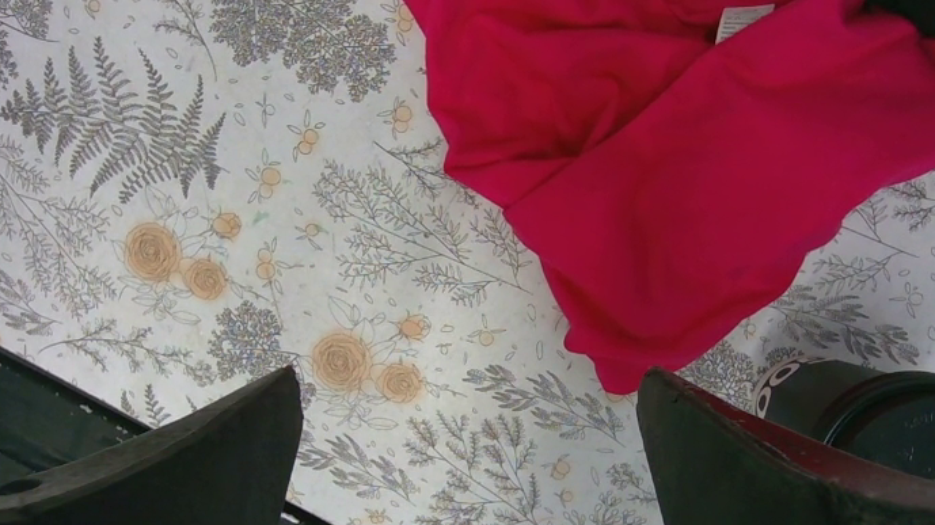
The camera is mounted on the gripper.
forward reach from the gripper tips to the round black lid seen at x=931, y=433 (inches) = 1.4
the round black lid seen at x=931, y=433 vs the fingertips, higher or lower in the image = lower
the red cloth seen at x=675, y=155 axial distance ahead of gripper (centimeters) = 19.0
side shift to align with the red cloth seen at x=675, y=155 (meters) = 0.113 to the right
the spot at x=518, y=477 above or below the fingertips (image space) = below
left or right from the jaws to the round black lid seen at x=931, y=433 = right
